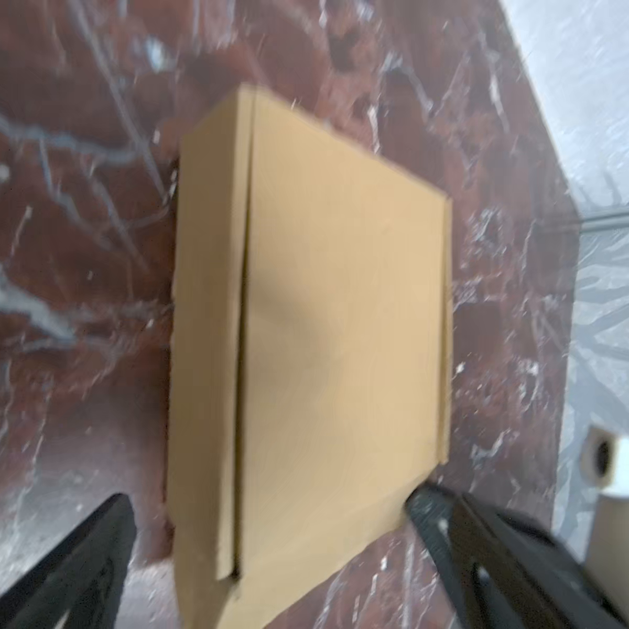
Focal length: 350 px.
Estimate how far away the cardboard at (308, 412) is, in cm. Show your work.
True size ≈ 19.1 cm
Opposite edges: (302, 595), (320, 124)
Apparent size = √((320 - 302)² + (595 - 124)²) = 471 px
Distance = focal length × true size / apparent size = 350 × 19.1 / 471 = 14.2 cm
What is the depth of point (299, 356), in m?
0.135
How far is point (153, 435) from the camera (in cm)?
15.2
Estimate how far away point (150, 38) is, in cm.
15.0
